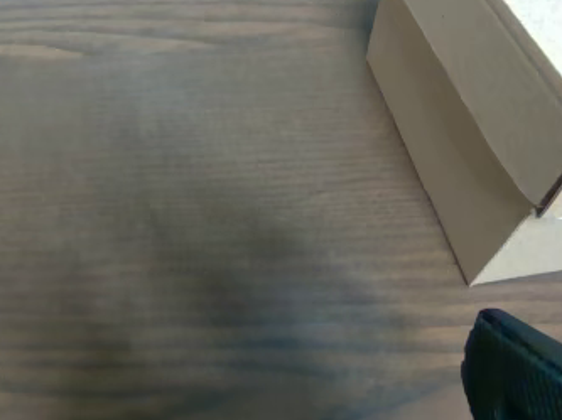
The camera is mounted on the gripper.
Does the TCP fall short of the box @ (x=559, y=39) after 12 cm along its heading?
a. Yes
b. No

b.

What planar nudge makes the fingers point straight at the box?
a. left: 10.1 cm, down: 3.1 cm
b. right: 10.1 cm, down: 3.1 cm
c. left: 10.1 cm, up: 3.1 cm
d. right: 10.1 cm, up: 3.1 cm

d.

